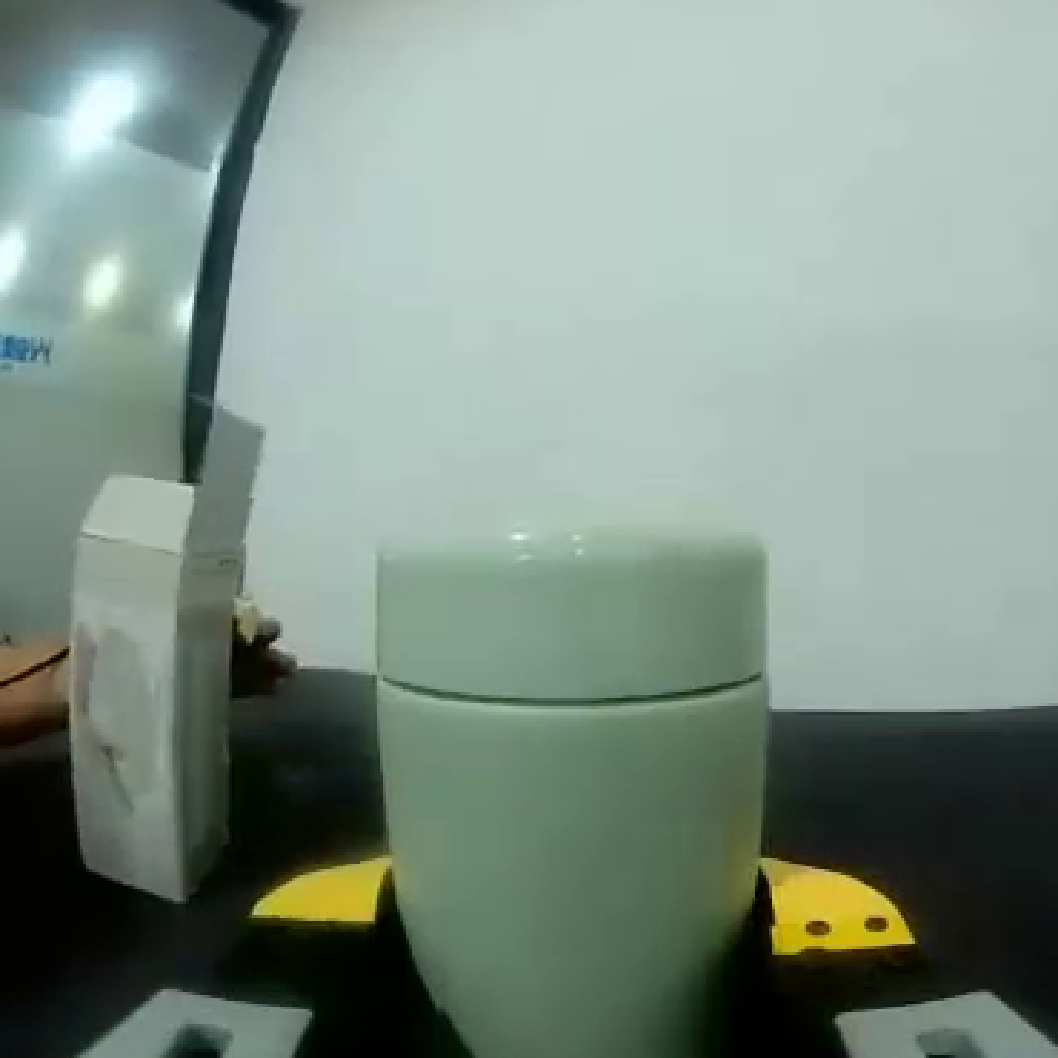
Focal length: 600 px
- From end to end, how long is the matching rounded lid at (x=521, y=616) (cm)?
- approx. 5.0cm
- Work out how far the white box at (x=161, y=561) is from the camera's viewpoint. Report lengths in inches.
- approx. 8.0in
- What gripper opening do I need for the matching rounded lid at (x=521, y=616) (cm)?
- approx. 1.8cm
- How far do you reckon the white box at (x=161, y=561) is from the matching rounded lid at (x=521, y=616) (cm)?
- approx. 21.7cm
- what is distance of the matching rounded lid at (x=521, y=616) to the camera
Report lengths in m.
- approx. 0.065m
